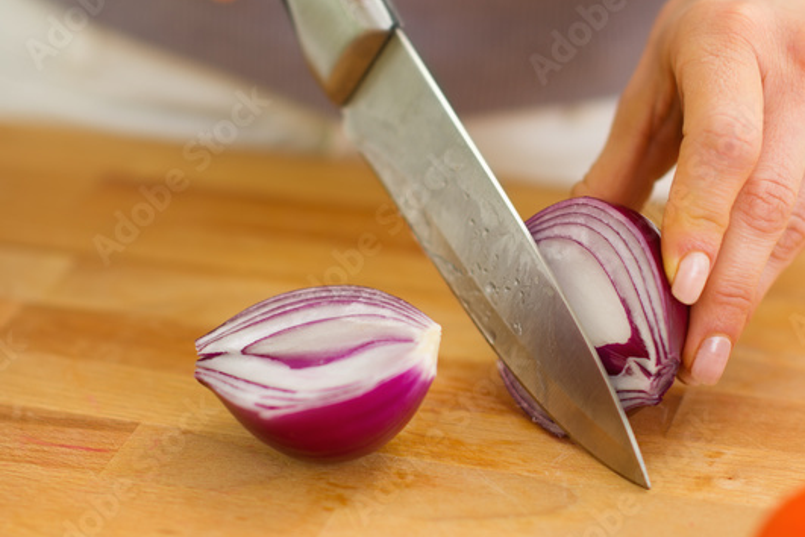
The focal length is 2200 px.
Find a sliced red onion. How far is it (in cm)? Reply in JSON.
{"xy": [323, 369], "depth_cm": 69.3}
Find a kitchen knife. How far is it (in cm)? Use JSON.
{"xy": [441, 181], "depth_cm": 75.4}
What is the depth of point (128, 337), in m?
0.808
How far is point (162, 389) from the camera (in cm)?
77.0
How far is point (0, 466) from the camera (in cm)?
71.8
